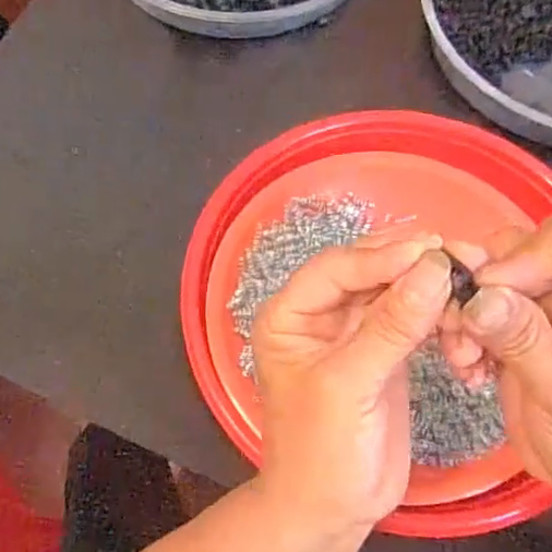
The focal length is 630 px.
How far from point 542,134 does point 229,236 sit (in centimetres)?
22.2

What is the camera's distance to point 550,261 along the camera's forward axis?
0.217m

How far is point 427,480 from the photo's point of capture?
32.6 centimetres

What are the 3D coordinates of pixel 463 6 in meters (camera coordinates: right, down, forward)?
(0.129, -0.191, 0.457)

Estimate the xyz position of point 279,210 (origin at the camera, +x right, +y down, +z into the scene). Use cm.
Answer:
(0.0, -4.0, 37.7)

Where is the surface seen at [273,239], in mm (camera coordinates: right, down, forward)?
(-4, -22, 370)

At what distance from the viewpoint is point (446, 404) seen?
0.343m

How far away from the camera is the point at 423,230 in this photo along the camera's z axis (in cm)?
39.9

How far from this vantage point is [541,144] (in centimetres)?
43.4

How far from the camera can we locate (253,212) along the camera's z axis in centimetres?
37.2

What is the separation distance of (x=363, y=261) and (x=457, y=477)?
15.8 cm

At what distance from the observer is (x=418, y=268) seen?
8.44 inches

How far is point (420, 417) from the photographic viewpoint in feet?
1.122

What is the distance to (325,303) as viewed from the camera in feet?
0.764
